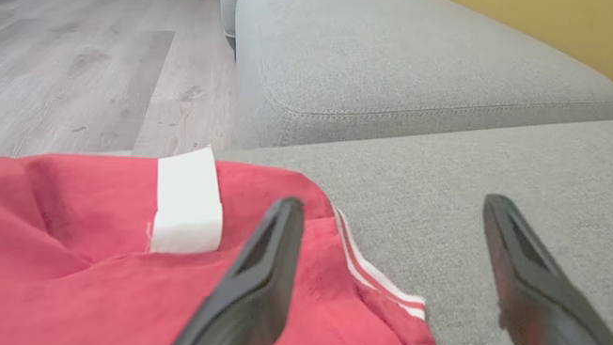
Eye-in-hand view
Given the spot at (596,214) and the spot at (188,294), return the one farther from the camera. The spot at (596,214).
Pick the nearer of the spot at (568,189) and the spot at (155,136). The spot at (568,189).
Please identify which of the spot at (293,120) and the spot at (106,84) is nearest the camera. The spot at (293,120).
Is the spot at (198,23) less than 200 inches away from where the picture was taken? Yes.
